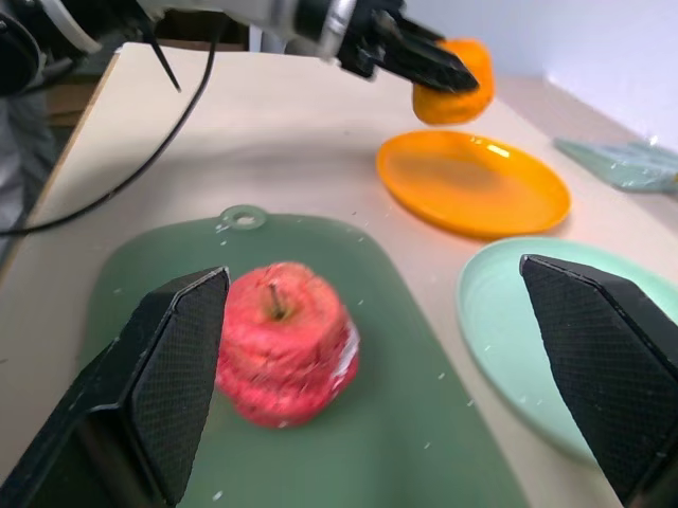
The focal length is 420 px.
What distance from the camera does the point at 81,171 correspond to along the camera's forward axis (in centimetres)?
37.3

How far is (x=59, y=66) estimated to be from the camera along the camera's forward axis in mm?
311

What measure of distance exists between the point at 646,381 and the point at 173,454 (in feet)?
0.24

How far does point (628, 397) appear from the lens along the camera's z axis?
6.5cm

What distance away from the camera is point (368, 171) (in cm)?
45.2

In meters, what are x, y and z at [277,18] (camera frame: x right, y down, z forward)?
(-0.039, -0.165, 0.292)

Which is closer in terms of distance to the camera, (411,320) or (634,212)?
(411,320)

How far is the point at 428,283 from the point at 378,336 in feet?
0.24

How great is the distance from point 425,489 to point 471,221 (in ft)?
0.84

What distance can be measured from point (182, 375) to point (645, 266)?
0.45m

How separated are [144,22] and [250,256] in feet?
0.62

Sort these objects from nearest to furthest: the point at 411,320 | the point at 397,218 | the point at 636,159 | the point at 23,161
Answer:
the point at 411,320
the point at 397,218
the point at 636,159
the point at 23,161

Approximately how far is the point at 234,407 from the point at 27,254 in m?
0.19

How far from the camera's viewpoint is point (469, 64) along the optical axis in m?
0.32

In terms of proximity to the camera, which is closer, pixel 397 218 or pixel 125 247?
pixel 125 247

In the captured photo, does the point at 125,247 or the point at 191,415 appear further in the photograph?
the point at 125,247

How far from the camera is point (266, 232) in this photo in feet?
1.12

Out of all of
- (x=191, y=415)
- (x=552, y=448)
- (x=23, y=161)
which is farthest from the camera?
(x=23, y=161)

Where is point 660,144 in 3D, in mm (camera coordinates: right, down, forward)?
(478, -159, 602)

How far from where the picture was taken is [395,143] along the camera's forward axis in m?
0.48

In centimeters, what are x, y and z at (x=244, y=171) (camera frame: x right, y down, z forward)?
(-8.8, -8.0, 41.4)

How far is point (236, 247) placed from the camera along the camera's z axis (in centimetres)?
31.9

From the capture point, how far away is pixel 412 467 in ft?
0.68
